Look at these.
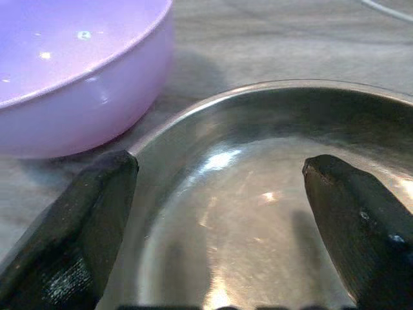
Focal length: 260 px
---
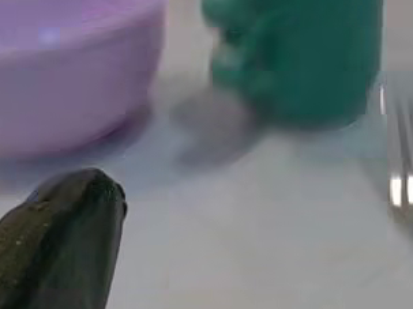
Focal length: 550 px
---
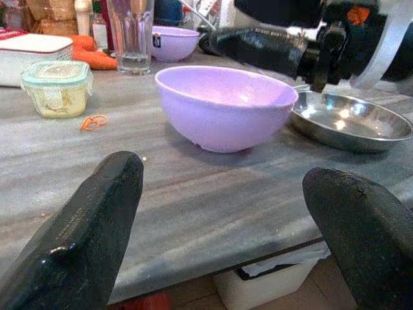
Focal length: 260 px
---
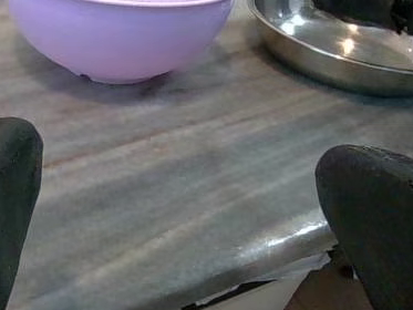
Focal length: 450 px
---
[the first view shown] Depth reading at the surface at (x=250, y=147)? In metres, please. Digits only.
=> 0.134
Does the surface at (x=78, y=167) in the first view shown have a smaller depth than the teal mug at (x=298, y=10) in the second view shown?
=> Yes.
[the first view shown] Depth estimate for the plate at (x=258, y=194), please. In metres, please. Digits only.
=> 0.127
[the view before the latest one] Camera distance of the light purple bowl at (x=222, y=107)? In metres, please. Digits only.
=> 0.213
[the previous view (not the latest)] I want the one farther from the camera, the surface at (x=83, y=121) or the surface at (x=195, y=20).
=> surface at (x=195, y=20)
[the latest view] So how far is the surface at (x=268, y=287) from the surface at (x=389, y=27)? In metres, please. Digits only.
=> 0.633
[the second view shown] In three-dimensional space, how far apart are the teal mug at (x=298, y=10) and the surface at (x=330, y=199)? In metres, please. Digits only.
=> 0.075
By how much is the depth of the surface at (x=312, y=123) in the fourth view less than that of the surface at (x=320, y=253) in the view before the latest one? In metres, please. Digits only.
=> 0.509
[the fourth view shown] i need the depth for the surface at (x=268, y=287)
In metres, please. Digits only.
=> 0.831
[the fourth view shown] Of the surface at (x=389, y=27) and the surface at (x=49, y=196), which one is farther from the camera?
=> surface at (x=389, y=27)
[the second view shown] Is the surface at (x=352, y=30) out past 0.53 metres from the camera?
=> No.
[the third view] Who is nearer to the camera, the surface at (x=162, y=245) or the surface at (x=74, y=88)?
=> surface at (x=162, y=245)
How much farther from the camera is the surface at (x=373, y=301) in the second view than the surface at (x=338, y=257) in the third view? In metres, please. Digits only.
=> 0.077
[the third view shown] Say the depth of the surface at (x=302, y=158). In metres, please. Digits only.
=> 0.281
